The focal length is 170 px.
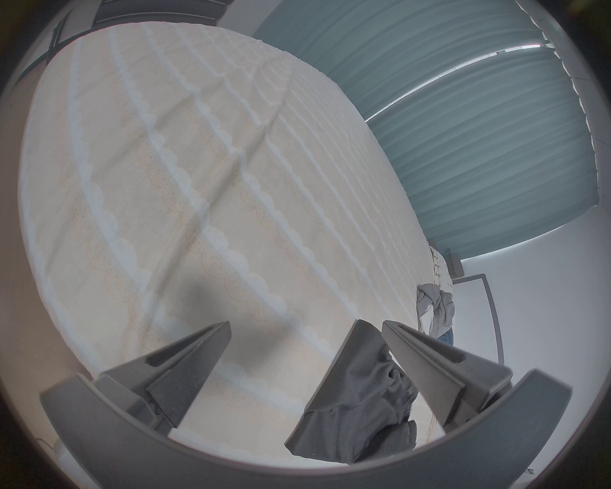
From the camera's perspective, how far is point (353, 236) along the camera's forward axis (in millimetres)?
307

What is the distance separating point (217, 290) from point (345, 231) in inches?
8.96

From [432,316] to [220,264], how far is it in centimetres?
69.6

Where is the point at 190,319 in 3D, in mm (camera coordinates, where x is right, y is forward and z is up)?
(-89, 106, -58)

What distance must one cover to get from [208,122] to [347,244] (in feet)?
0.901

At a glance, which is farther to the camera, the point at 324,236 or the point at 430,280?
the point at 430,280

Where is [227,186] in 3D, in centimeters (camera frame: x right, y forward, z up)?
(-8.1, 15.8, 6.0)

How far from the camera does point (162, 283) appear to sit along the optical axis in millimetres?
98

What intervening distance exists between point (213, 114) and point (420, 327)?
0.787 meters

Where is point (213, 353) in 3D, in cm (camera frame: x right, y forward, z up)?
(-4.7, 6.9, -5.6)

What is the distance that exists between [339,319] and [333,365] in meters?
0.065

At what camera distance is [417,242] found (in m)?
0.850

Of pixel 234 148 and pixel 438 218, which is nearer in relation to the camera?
pixel 234 148

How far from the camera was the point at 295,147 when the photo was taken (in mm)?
260

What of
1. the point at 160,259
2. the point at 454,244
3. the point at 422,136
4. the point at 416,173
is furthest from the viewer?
the point at 454,244

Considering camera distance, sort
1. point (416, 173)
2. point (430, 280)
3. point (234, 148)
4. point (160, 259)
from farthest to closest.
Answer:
point (416, 173)
point (430, 280)
point (234, 148)
point (160, 259)

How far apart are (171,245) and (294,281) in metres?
0.129

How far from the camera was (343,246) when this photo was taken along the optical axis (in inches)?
10.78

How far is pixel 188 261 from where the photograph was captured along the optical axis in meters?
0.117

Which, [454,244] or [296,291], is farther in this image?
[454,244]

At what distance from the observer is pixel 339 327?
0.706 feet

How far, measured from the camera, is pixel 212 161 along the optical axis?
0.152 meters

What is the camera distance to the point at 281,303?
16.7 cm
